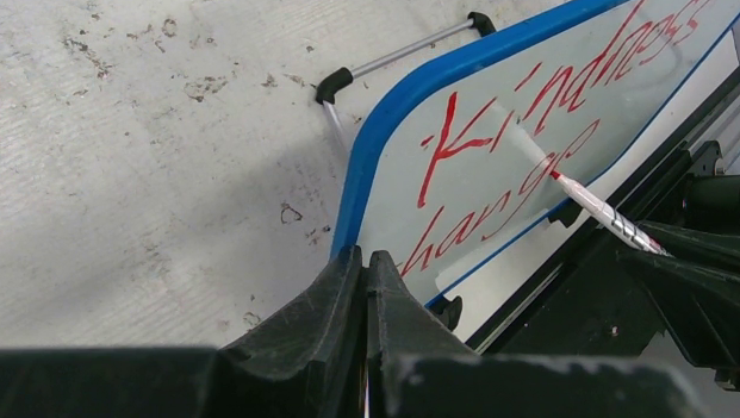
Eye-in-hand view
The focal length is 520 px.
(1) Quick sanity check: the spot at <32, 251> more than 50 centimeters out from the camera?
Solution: Nope
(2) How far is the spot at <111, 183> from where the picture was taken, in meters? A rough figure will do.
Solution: 0.23 meters
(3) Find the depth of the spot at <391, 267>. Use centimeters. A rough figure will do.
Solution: 12 centimeters
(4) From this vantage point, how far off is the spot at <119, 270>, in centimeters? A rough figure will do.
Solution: 24 centimeters
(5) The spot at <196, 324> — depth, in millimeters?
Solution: 257 millimeters
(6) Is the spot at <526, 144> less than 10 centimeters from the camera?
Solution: Nope
